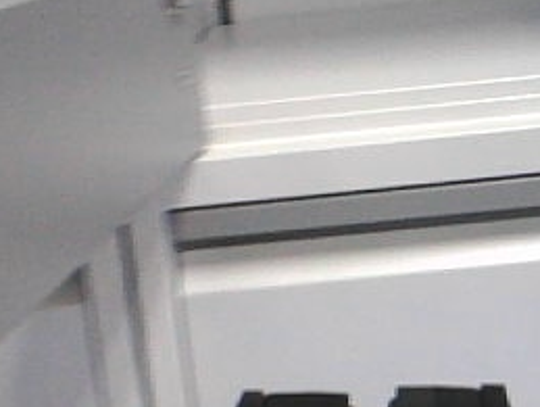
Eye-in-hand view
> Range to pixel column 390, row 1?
about 37.2in
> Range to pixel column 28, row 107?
about 12.9in
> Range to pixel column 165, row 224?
about 20.9in
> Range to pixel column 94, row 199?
about 15.1in
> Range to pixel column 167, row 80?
about 18.7in
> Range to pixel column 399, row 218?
about 20.8in
